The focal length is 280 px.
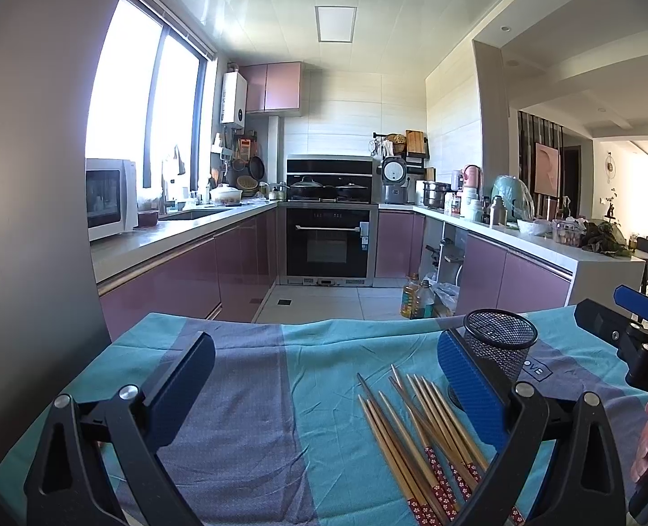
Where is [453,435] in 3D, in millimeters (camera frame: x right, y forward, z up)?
(108, 181, -146)

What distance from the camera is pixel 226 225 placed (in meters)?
1.23

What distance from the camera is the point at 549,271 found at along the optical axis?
0.71m

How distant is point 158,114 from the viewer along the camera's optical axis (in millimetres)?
1493

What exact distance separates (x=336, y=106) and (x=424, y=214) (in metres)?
1.55

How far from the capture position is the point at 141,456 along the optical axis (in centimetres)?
3.9

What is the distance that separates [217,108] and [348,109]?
1.39 metres

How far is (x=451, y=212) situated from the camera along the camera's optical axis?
1.87 metres

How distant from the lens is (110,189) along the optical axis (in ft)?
2.13

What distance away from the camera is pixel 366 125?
272.1cm

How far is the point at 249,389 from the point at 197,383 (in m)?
0.18

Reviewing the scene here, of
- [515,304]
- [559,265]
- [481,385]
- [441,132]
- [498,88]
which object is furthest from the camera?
[441,132]

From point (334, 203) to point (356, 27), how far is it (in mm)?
1593

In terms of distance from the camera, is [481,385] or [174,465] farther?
[174,465]

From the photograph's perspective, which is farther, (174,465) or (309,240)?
(309,240)

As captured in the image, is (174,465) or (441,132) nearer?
(174,465)

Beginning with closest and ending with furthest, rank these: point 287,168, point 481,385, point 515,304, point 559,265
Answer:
point 481,385 < point 559,265 < point 515,304 < point 287,168

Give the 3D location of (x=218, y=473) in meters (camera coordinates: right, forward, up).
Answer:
(-0.078, 0.150, -0.156)

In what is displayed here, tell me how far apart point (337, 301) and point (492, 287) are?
136.8 cm

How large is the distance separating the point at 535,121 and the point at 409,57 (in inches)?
80.91

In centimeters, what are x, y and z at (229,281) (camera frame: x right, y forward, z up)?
(-47.4, 133.0, -9.6)

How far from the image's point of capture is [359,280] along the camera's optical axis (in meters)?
2.57

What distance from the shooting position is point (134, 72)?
3.522 feet
